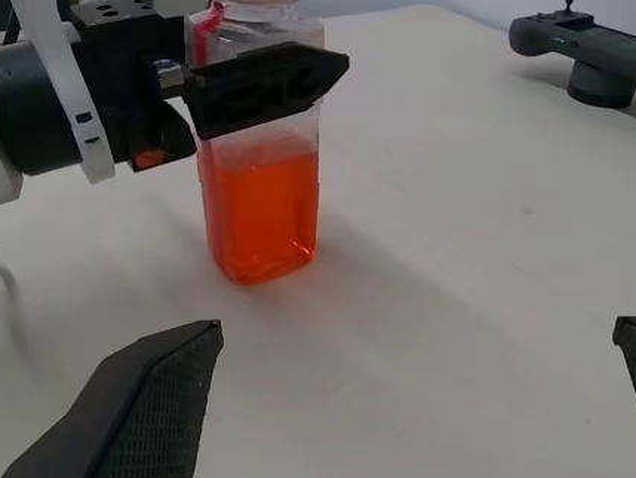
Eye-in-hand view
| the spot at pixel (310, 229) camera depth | 326 mm |
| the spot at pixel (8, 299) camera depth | 304 mm |
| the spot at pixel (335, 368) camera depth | 264 mm |
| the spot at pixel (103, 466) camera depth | 61 mm |
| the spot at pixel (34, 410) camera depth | 243 mm |
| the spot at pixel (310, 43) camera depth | 269 mm |
